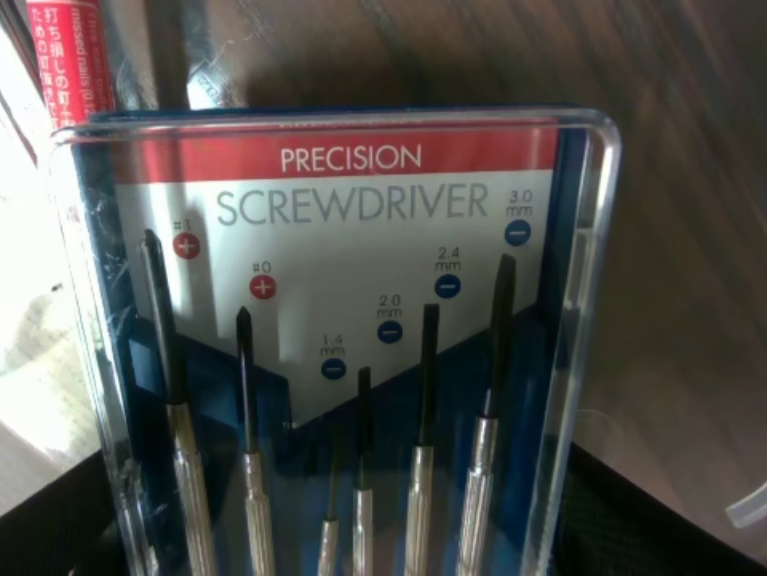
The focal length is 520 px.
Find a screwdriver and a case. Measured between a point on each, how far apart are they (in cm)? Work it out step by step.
Screwdriver: at (170, 351), depth: about 7.2 cm
Case: at (277, 234), depth: about 6.8 cm
Difference in the image plane: about 2.2 cm
Depth difference = 7.2 - 6.8 = 0.4 cm
Total distance = sqrt(difference in the image plane^2 + depth difference^2) = sqrt(2.2^2 + 0.4^2) = 2.2 cm
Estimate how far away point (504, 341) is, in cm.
7.1
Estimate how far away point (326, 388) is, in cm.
7.4
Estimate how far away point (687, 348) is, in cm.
10.8
